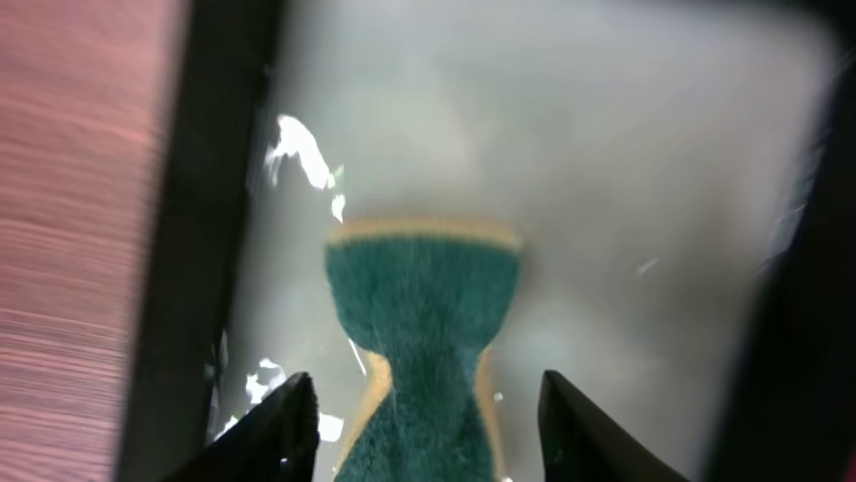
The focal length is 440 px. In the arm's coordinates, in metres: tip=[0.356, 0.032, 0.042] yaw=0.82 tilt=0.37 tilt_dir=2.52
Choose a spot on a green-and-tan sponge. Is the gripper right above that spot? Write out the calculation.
Green-and-tan sponge: pixel (420, 273)
Spot straight below the gripper: (430, 347)
Error right in the image ~ -0.003 m
Error up in the image ~ 0.021 m
Image right, in the arm's axes = (cos(yaw), sin(yaw)) = (cos(0.82), sin(0.82)) = (0.682, 0.731)
Image up, in the arm's axes = (-sin(yaw), cos(yaw)) = (-0.731, 0.682)
Move = error right * image right + error up * image up = -0.003 * (0.682, 0.731) + 0.021 * (-0.731, 0.682) = (-0.017, 0.012) m
Target = tip + move = (0.356, 0.032) + (-0.017, 0.012) = (0.339, 0.044) m
Length of the move = sqrt((-0.017)**2 + 0.012**2) = 0.021 m
Lined up (within 0.02 m)? 0.021 >= 0.02, so no
